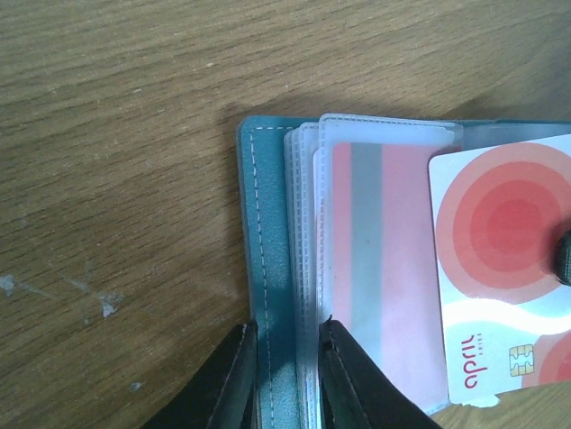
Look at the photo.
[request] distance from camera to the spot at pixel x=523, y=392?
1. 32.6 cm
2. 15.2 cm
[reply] 2
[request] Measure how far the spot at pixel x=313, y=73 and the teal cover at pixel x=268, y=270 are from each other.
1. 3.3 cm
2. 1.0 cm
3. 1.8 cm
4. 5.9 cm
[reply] 4
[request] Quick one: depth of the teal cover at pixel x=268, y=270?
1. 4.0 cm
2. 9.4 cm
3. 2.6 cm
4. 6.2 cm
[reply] 2
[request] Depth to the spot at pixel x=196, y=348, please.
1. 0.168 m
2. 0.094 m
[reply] 2
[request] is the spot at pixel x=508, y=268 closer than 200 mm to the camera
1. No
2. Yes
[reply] 2
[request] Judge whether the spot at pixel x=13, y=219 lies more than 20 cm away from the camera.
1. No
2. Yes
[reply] 1
